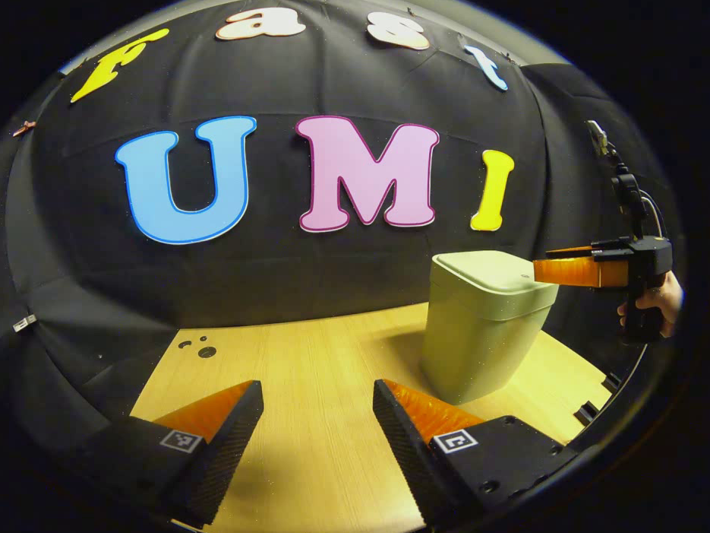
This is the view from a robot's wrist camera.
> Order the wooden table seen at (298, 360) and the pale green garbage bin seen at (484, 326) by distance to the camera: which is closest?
pale green garbage bin
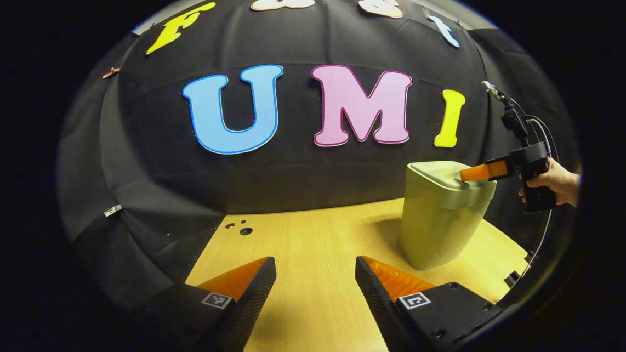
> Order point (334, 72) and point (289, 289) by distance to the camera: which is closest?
point (289, 289)
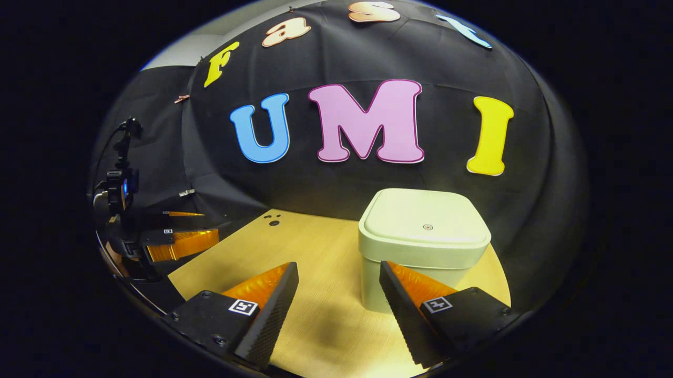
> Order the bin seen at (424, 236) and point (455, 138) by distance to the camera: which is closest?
bin seen at (424, 236)
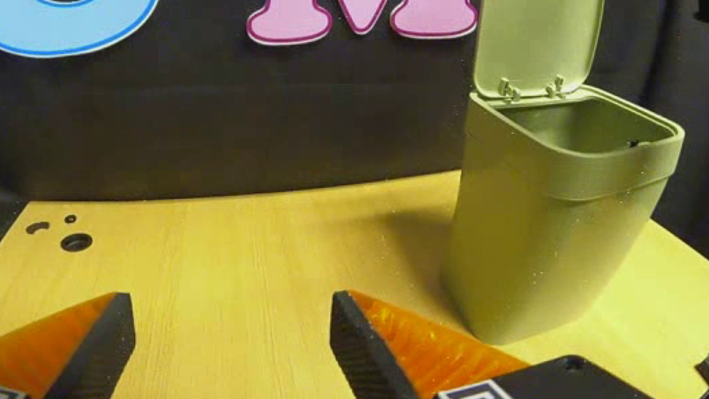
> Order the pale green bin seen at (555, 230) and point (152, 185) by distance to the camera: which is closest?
pale green bin seen at (555, 230)
